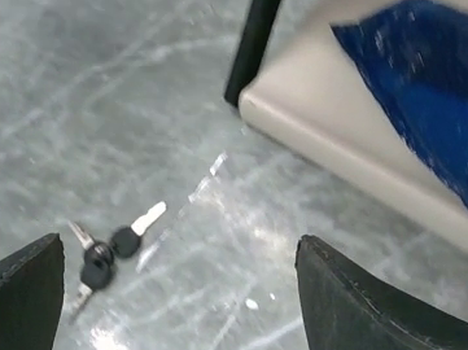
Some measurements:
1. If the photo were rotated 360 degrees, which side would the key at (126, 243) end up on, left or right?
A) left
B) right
A
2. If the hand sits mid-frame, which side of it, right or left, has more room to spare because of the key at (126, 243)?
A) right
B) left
A
